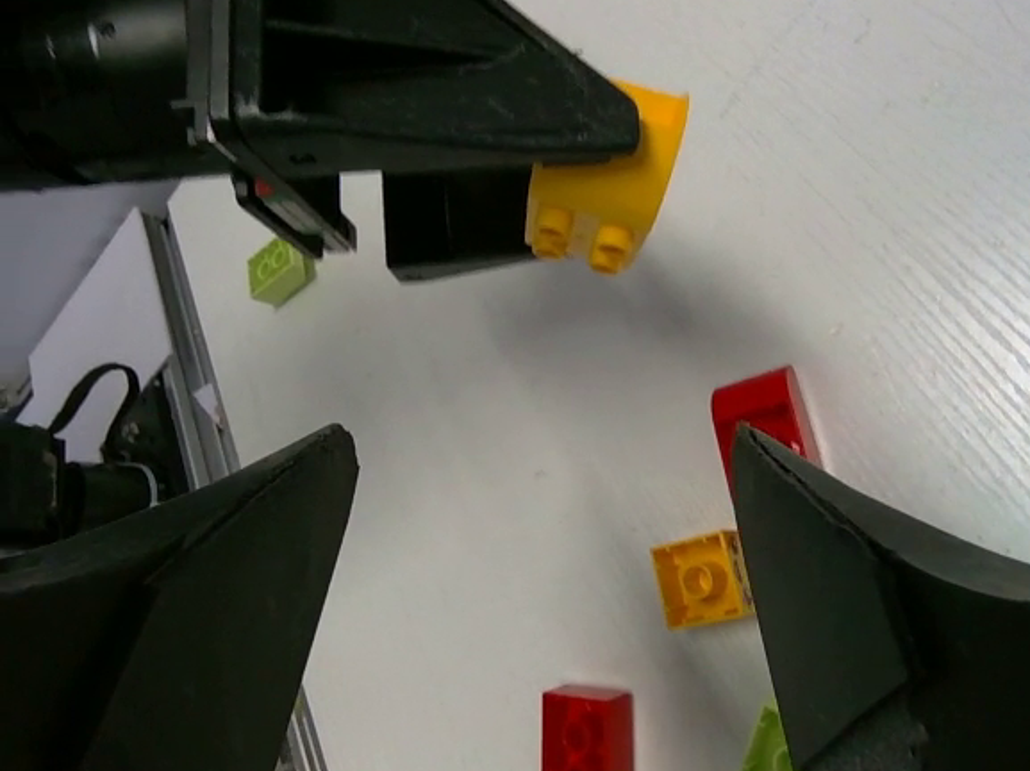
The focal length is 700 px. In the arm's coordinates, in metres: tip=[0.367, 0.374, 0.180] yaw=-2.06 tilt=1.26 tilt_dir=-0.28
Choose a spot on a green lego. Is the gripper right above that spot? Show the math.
Green lego: pixel (279, 266)
Where the gripper would land: (771, 510)
Offset right in the image ≈ -0.311 m
Offset up in the image ≈ 0.173 m
Image right, in the arm's axes = (cos(yaw), sin(yaw)) = (cos(-2.06), sin(-2.06)) = (-0.470, -0.883)
Image up, in the arm's axes = (-sin(yaw), cos(yaw)) = (0.883, -0.470)
Move = offset right × image right + offset up × image up = -0.311 × (-0.470, -0.883) + 0.173 × (0.883, -0.470) = (0.299, 0.193) m
New position = tip + move = (0.367, 0.374) + (0.299, 0.193) = (0.666, 0.567) m
Distance to move = √(0.299² + 0.193²) = 0.356 m
Lined up (within 0.02 m)? 0.356 ≥ 0.02, so no
